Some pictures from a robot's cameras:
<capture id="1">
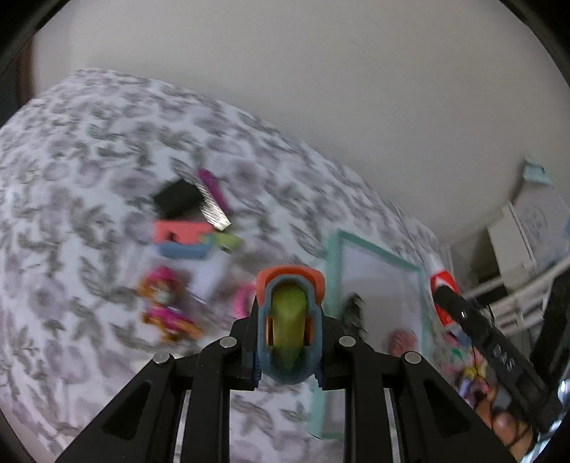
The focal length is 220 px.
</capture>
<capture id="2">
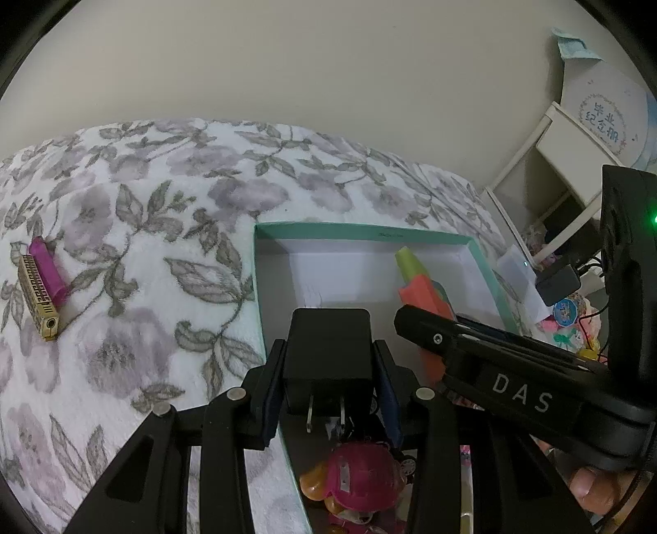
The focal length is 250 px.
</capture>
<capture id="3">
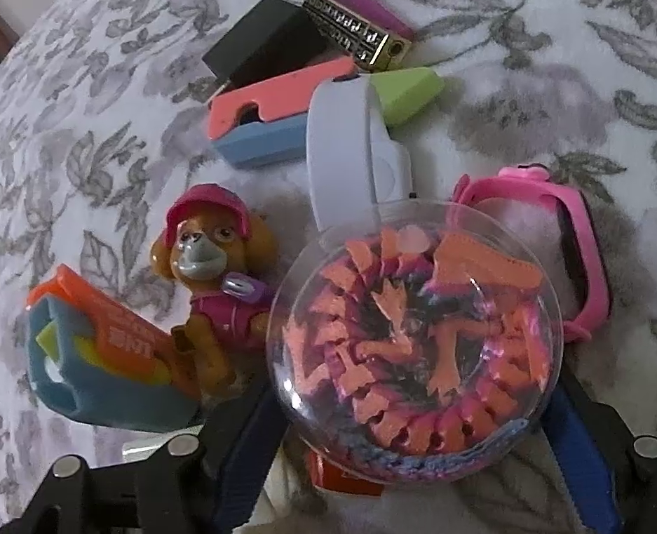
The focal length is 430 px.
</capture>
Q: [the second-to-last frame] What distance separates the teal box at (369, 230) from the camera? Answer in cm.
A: 19.5 centimeters from the camera.
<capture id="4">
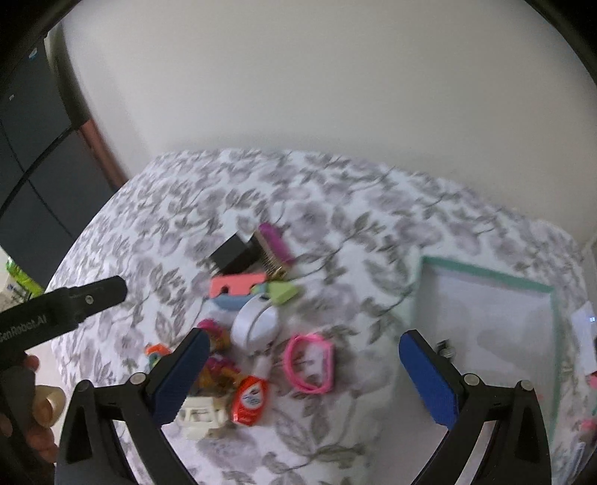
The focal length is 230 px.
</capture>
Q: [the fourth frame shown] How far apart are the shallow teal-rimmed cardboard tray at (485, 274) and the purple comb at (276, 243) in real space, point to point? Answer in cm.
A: It's about 27.5 centimeters.
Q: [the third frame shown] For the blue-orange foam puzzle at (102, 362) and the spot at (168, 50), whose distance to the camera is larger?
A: I think the spot at (168, 50).
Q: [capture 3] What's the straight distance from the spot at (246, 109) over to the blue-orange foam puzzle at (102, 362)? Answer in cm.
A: It comes to 12.2 centimeters.
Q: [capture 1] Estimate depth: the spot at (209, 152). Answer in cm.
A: It's about 31.6 centimeters away.
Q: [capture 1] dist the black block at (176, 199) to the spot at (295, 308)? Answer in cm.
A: Close to 22.5 centimeters.
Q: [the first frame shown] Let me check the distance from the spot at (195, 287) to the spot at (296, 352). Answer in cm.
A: Roughly 19.5 centimeters.
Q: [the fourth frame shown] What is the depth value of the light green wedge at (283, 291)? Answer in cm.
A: Approximately 25.6 centimeters.
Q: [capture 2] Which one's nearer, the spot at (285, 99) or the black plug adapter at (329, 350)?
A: Pretty sure it's the black plug adapter at (329, 350).
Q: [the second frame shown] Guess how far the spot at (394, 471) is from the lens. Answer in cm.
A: 8.1 centimeters or so.
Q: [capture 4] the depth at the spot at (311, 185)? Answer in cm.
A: The camera is 37.9 centimeters from the spot at (311, 185).
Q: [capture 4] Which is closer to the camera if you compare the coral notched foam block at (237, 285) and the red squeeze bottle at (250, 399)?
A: I'd say the red squeeze bottle.
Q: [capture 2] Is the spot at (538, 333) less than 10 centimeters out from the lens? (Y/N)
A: N
